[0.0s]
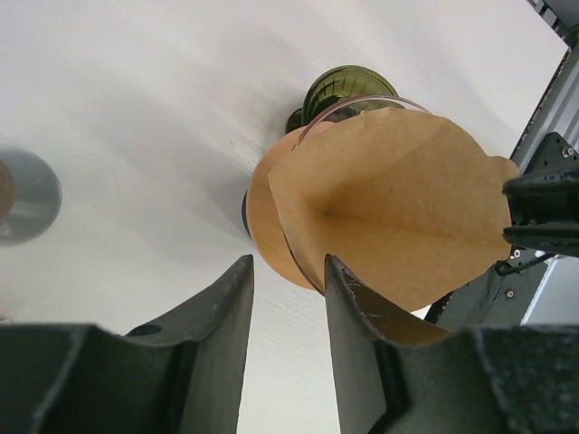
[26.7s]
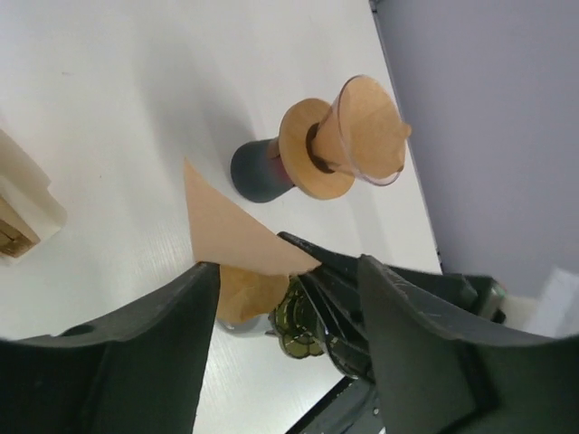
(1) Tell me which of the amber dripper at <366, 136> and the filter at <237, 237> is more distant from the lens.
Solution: The amber dripper
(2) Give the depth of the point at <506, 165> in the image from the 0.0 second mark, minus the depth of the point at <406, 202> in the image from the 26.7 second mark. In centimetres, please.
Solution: -61.4 cm
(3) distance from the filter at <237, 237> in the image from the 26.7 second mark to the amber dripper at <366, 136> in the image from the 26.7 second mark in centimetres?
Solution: 27.5 cm
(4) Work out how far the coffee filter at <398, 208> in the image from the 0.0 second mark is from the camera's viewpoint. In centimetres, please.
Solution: 20.0 cm
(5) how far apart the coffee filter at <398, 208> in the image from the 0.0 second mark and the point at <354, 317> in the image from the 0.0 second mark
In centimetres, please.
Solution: 13.0 cm
